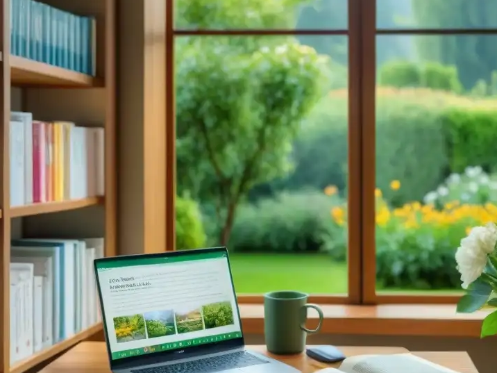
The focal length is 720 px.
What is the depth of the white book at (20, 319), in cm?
207.2
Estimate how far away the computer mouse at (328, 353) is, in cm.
186.7
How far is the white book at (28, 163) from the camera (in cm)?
210.7
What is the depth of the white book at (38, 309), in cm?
216.4
